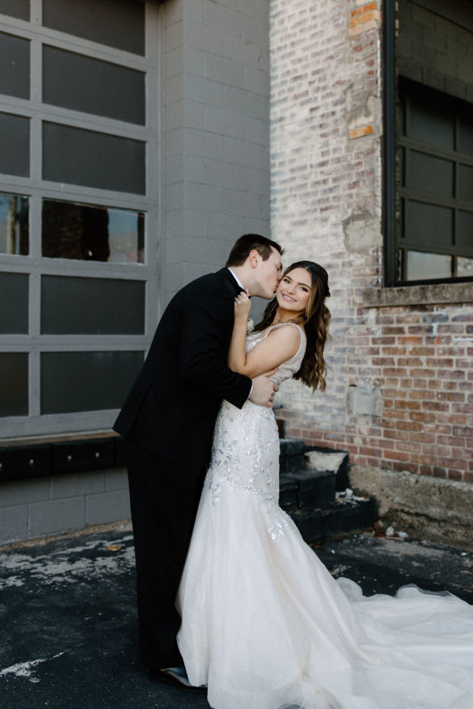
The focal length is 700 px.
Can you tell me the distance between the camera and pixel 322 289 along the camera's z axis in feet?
11.1

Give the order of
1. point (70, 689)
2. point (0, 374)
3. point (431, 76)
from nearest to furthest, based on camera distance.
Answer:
point (70, 689), point (0, 374), point (431, 76)

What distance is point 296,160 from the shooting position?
20.9 ft

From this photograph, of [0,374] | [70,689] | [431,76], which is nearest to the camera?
[70,689]

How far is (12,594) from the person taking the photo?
4162 millimetres

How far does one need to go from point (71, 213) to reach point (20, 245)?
52 cm

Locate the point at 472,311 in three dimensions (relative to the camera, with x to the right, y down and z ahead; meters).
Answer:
(1.72, -0.31, 5.09)

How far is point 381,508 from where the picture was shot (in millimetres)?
5670

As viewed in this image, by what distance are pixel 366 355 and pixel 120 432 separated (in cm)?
309

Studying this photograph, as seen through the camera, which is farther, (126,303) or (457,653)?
(126,303)

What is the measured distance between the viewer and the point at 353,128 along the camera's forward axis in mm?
5896

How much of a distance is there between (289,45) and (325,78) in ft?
1.90

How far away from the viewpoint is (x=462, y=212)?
5.94 m

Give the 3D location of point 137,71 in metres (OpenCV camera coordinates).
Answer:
(-0.84, -2.41, 5.93)

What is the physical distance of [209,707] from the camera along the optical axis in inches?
116

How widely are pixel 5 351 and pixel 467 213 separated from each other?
12.8 ft

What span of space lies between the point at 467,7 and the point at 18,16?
3618mm

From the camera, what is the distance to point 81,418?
5561 mm

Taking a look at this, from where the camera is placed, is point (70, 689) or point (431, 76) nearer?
point (70, 689)

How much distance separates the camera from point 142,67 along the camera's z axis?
5937mm

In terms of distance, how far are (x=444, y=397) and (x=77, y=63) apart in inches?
153

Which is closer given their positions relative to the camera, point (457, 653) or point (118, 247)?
point (457, 653)

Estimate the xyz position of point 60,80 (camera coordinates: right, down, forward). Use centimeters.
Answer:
(-138, -215, 546)
